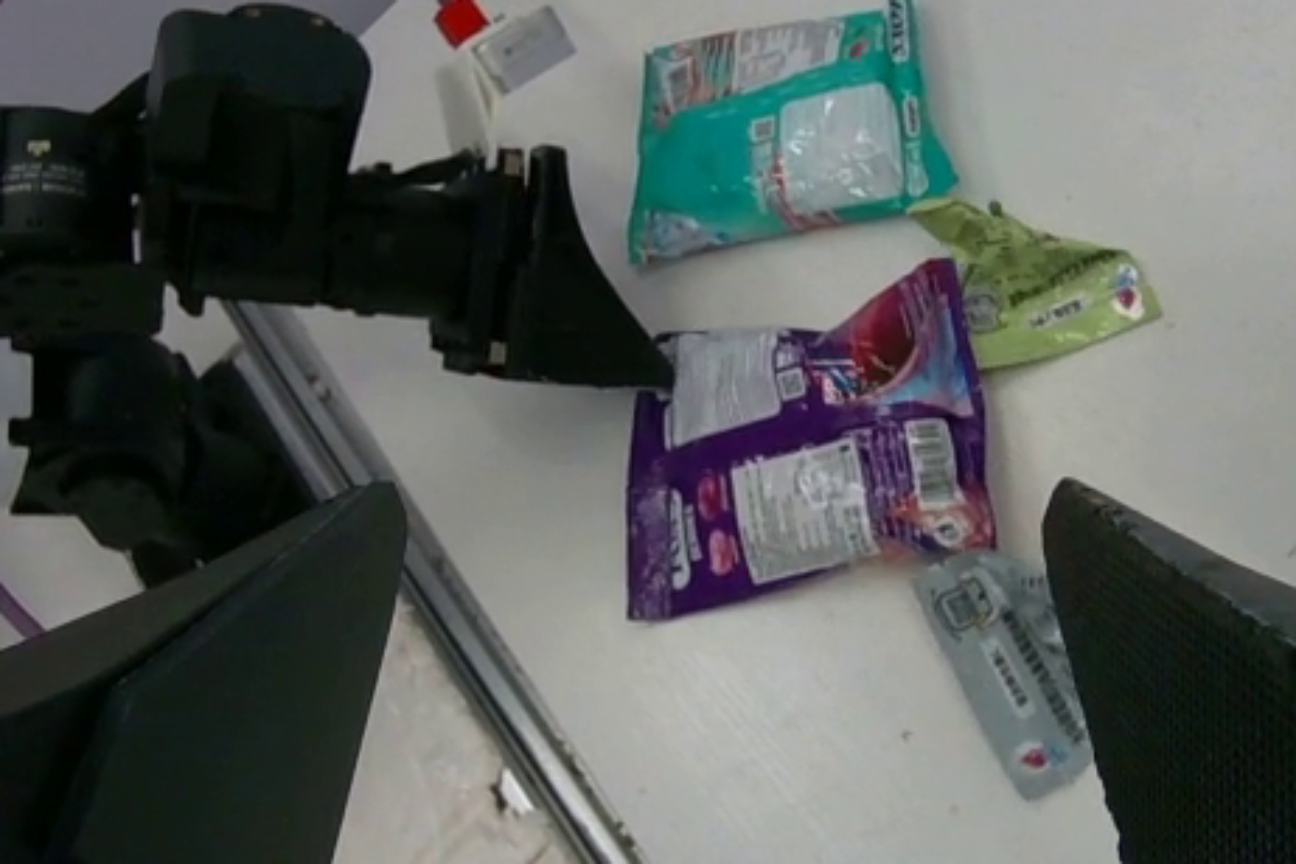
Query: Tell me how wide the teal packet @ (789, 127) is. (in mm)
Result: ~149 millimeters
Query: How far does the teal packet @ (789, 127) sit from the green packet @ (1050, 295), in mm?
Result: ~150 millimeters
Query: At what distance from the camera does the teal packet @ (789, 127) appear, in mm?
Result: ~534 millimeters
